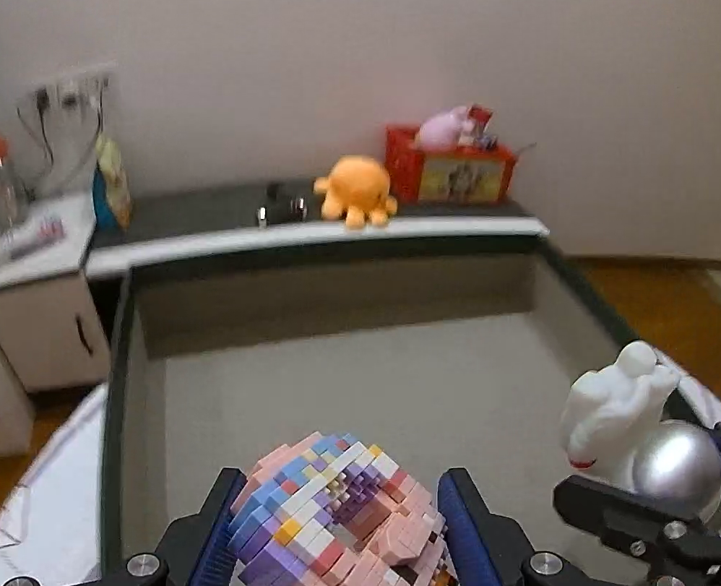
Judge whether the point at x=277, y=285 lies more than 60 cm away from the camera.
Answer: no
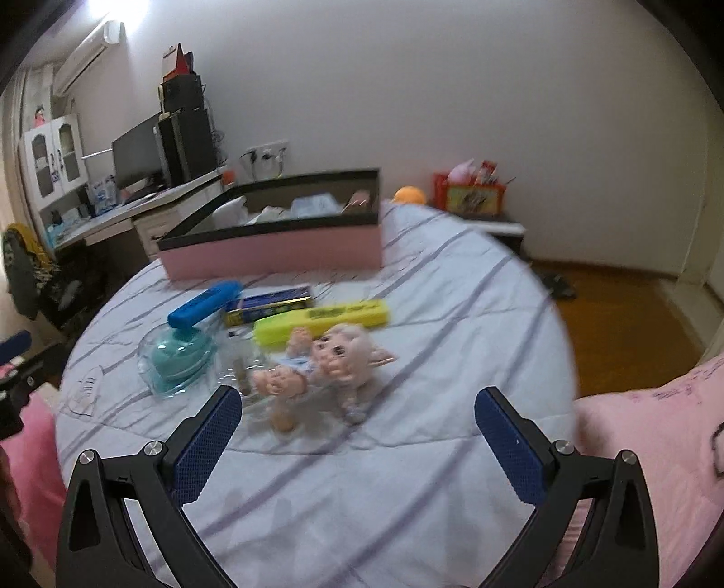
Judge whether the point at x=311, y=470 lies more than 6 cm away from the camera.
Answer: yes
